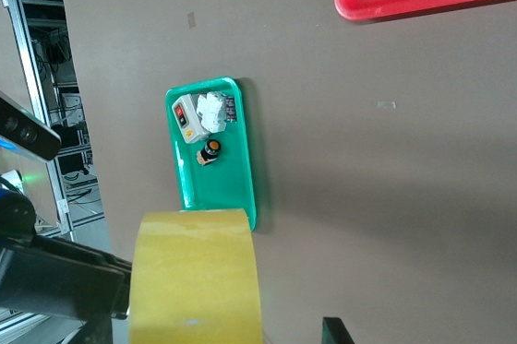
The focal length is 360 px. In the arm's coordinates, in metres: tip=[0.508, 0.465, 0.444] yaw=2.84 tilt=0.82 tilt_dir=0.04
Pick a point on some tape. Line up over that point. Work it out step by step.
Tape: at (194, 314)
Spot straight below the gripper: (220, 325)
Gap right in the picture ≈ 0.011 m (measured parallel to the ground, though from here the point appears left of the landing spot)
Gap up in the picture ≈ 0.024 m
Picture right, in the arm's axes = (cos(yaw), sin(yaw)) = (cos(2.84), sin(2.84)) = (-0.955, 0.297)
Picture up, in the arm's axes = (-sin(yaw), cos(yaw)) = (-0.297, -0.955)
Move = gap right × picture right + gap up × picture up = 0.011 × (-0.955, 0.297) + 0.024 × (-0.297, -0.955) = (-0.018, -0.020) m
New position = tip + move = (0.508, 0.465) + (-0.018, -0.020) = (0.490, 0.445) m
Length of the move = √((-0.018)² + (-0.020)²) = 0.027 m
Lined up before moving (within 0.02 m)? 0.027 ≥ 0.02, so no
